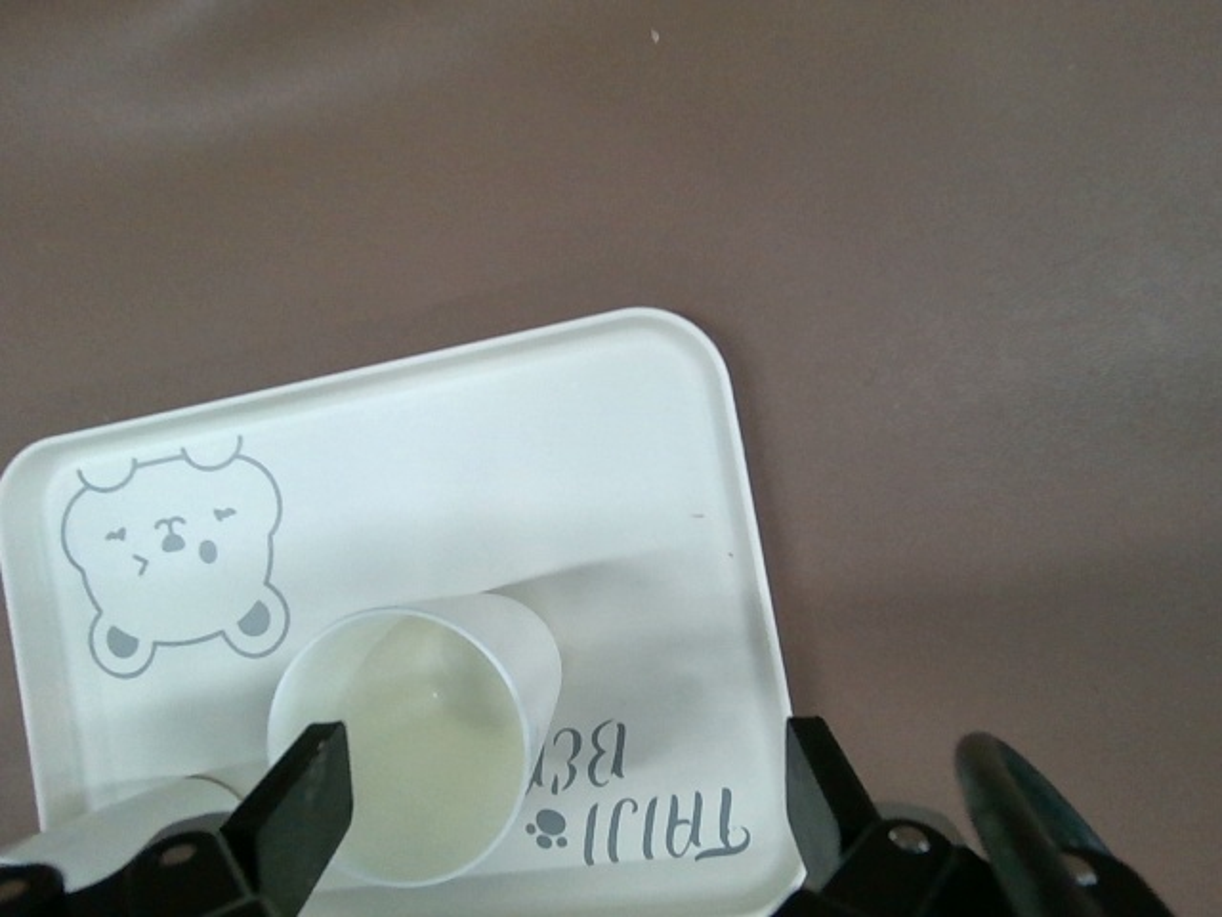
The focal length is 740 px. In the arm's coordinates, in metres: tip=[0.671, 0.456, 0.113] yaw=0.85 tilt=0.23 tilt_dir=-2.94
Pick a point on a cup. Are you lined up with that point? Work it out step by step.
Cup: pixel (443, 686)
Going straight down, the gripper lands at: (639, 627)
Gap right in the picture ≈ -0.077 m
Gap up in the picture ≈ -0.023 m
Picture right, in the arm's axes = (cos(yaw), sin(yaw)) = (cos(0.85), sin(0.85)) = (0.660, 0.751)
Picture up, in the arm's axes = (-sin(yaw), cos(yaw)) = (-0.751, 0.660)
Move = gap right * picture right + gap up * picture up = -0.077 * (0.660, 0.751) + (-0.023) * (-0.751, 0.660) = (-0.034, -0.073) m
New position = tip + move = (0.671, 0.456) + (-0.034, -0.073) = (0.637, 0.383) m
Distance to move = sqrt((-0.034)^2 + (-0.073)^2) = 0.081 m
Lined up (within 0.02 m)? 0.081 >= 0.02, so no
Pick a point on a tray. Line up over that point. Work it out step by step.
Tray: pixel (558, 467)
Going straight down, the gripper lands at: (639, 627)
Gap right in the picture ≈ -0.031 m
Gap up in the picture ≈ 0.061 m
Picture right, in the arm's axes = (cos(yaw), sin(yaw)) = (cos(0.85), sin(0.85)) = (0.660, 0.751)
Picture up, in the arm's axes = (-sin(yaw), cos(yaw)) = (-0.751, 0.660)
Move = gap right * picture right + gap up * picture up = -0.031 * (0.660, 0.751) + 0.061 * (-0.751, 0.660) = (-0.066, 0.017) m
New position = tip + move = (0.671, 0.456) + (-0.066, 0.017) = (0.605, 0.473) m
Distance to move = sqrt((-0.066)^2 + 0.017^2) = 0.068 m
Lined up before moving (within 0.02 m)? 0.068 >= 0.02, so no
